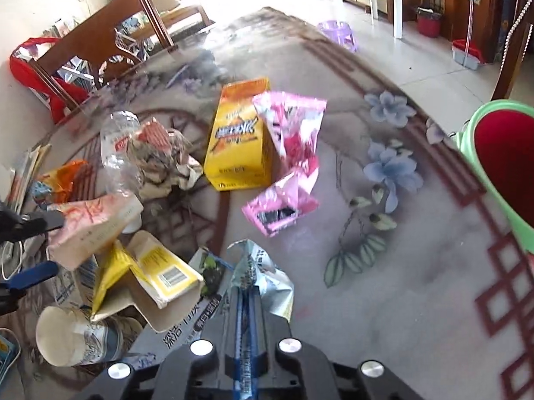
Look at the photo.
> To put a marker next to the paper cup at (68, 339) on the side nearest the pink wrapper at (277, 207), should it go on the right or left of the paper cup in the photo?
Right
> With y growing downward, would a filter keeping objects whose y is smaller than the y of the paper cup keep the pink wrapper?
Yes
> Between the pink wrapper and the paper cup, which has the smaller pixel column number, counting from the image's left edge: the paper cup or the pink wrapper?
The paper cup
